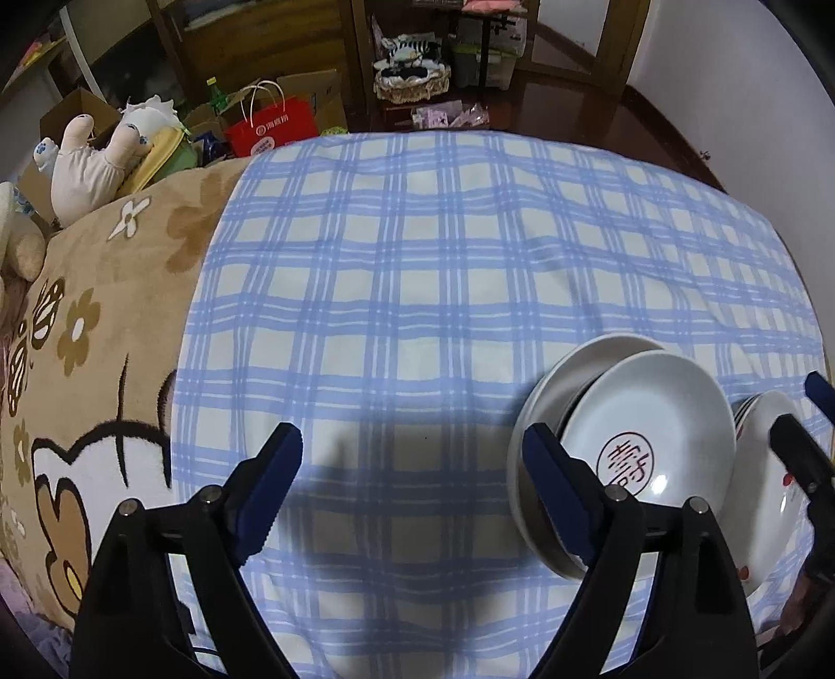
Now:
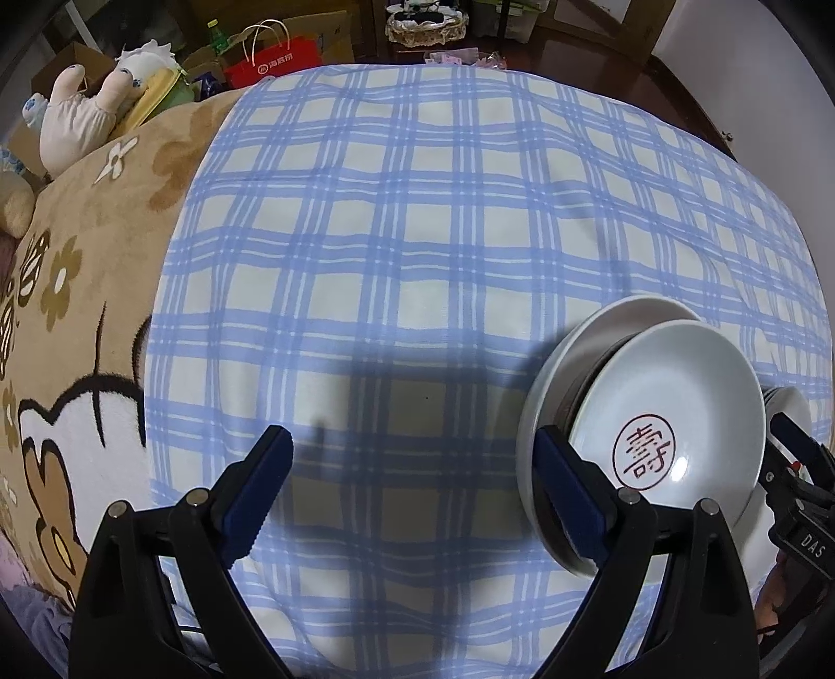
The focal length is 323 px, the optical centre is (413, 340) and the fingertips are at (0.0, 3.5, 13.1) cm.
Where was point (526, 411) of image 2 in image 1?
[512, 444]
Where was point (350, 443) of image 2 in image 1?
[361, 479]
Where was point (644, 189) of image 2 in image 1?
[613, 233]
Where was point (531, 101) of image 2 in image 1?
[506, 163]
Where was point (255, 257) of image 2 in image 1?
[272, 322]
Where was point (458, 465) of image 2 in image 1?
[456, 494]
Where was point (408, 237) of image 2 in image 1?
[403, 300]
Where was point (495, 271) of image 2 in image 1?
[479, 326]
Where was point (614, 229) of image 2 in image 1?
[584, 276]
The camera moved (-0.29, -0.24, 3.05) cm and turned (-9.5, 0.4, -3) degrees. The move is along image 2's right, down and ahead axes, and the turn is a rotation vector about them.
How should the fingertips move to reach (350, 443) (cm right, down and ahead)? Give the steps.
In image 1: (361, 479)
Lens distortion: too large to triangulate
Depth ≈ 15.9 cm
Right of the camera ≈ -3.2 cm
Down from the camera ≈ 5.3 cm
From the fingertips = (right, down, depth) - fingertips = (-3.2, 5.3, 15.9) - (0.0, 3.5, 13.1) = (-3.2, 1.8, 2.8) cm
Between the fingers? no
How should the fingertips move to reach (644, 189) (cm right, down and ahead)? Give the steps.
In image 1: (613, 233)
Lens distortion: too large to triangulate
Depth ≈ 19.0 cm
Right of the camera ≈ 18.8 cm
Down from the camera ≈ -12.2 cm
From the fingertips = (right, down, depth) - fingertips = (18.8, -12.2, 19.0) - (0.0, 3.5, 13.1) = (18.8, -15.7, 5.9) cm
Between the fingers? no
